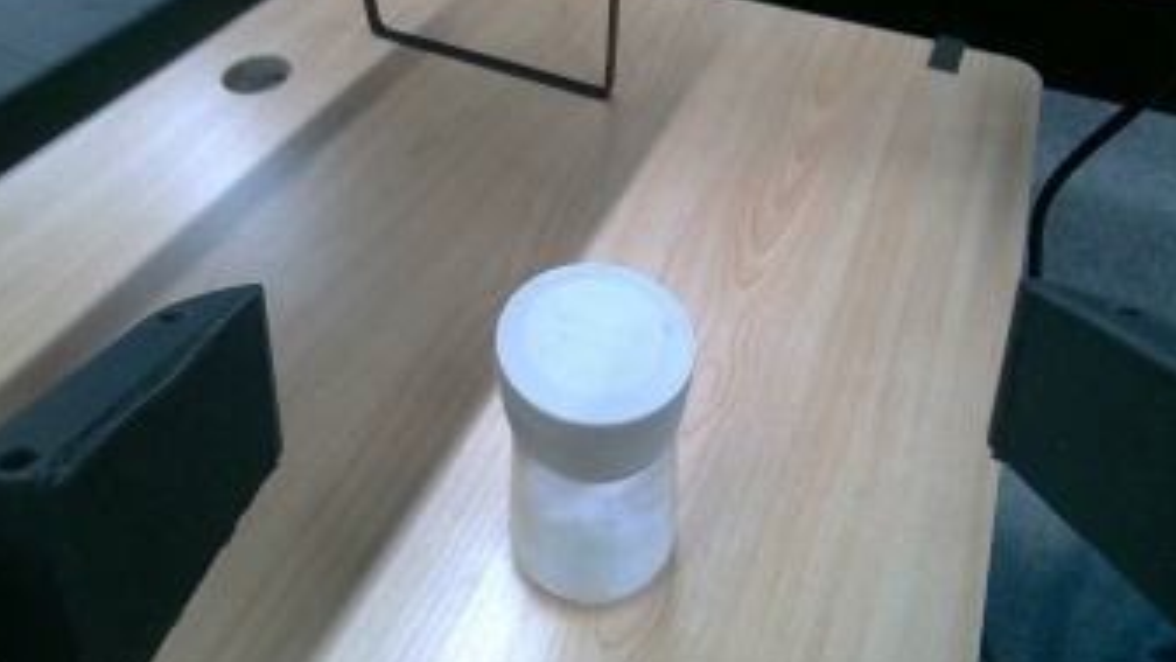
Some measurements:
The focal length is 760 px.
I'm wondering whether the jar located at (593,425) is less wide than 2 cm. No
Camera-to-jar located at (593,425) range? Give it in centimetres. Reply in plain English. It's about 21.1 cm away.
